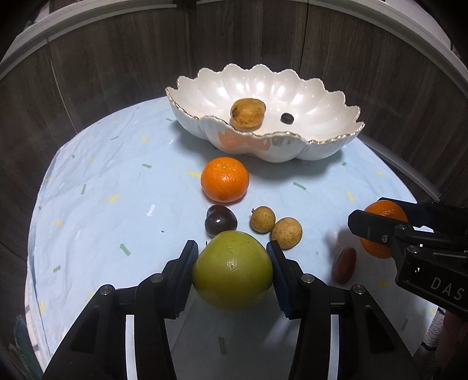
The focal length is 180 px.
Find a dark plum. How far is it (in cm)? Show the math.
Position in the image: (220, 224)
Edge pixels: (204, 223), (234, 214)
Size in the image = sqrt((234 - 204)^2 + (223 - 214)^2) = 31 px
Physical size ≈ 2.6 cm
Distance = focal length * physical size / size in the image = 180 * 2.6 / 31 = 15.1 cm
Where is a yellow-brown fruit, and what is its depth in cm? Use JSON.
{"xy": [248, 113], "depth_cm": 21.5}
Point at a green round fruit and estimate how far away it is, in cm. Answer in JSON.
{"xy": [232, 269], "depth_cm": 8.3}
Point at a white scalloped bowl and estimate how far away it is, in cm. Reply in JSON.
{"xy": [322, 96], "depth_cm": 26.2}
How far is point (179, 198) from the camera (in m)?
0.179
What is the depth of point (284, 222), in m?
0.141
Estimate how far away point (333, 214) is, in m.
0.168
